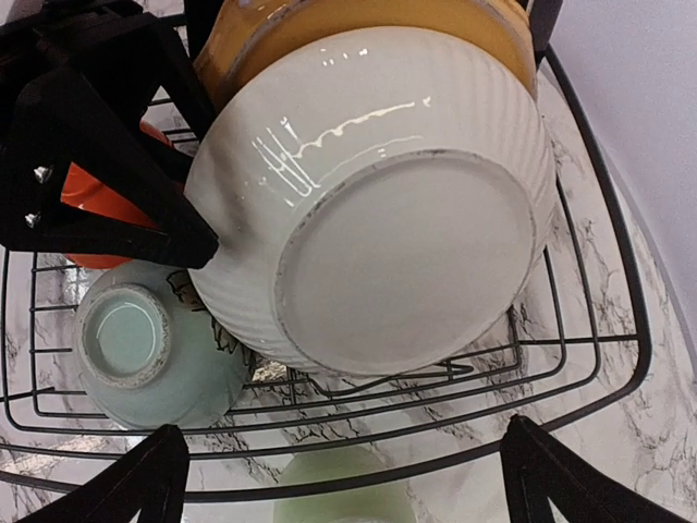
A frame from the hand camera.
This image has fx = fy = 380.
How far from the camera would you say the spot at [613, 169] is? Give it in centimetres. 32.7 centimetres from the camera.
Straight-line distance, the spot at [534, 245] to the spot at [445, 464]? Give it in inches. The distance is about 4.2 inches.
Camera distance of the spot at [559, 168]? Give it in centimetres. Estimated at 31.3 centimetres.
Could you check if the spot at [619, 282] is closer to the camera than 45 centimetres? Yes.
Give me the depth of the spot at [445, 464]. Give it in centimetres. Maybe 13.2 centimetres.
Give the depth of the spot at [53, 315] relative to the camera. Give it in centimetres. About 23.2 centimetres from the camera.
